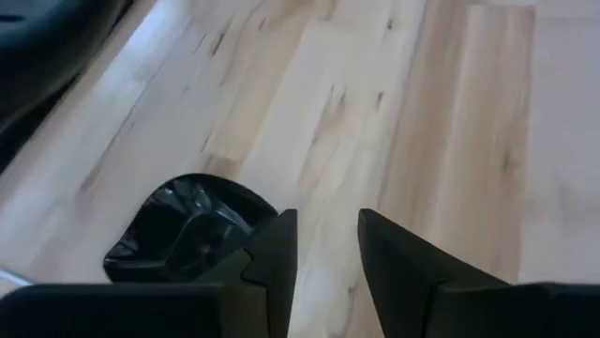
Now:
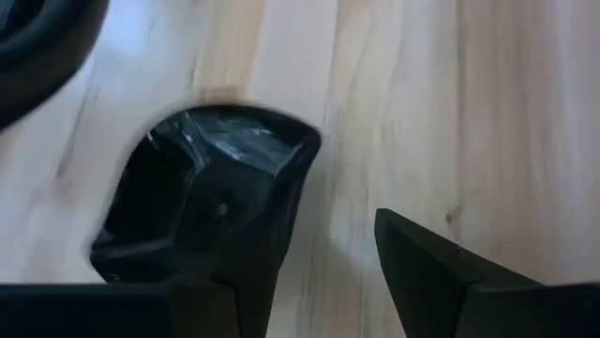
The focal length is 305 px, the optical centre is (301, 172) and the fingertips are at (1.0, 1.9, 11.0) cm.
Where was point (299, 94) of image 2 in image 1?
[277, 182]
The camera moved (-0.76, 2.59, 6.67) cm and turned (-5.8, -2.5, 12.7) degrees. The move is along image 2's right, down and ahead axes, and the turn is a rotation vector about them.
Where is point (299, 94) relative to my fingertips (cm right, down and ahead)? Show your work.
Match in image 1: (277, 182)
Lens distortion: small
Corrected for the turn = (277, 182) rotated by (5.8, 2.5, -12.7) degrees = (290, 155)
Shift in y = 155 - 94 = 61 px
Pixels from centre = 155 - 172 = -17 px
Depth = (focal length · move down - pixels from centre · move ahead) / shift = (305 · 2.59 - (-17) · 6.67) / 61 = (789.95 - (-113.39)) / 61 = 903.34 / 61 = 14.8 cm
Right of the camera = (x - centre x) · depth / focal length = (299 - 301) · 14.8 / 305 = -0.1 cm
Down from the camera = (y - centre y) · depth / focal length = (94 - 172) · 14.8 / 305 = -3.8 cm
From the fingertips = (right, down, depth) - fingertips = (-0.1, -3.8, 14.8) - (1.0, 1.9, 11.0) = (-1.1, -5.7, 3.8) cm
Is that point where the fingertips would close? no
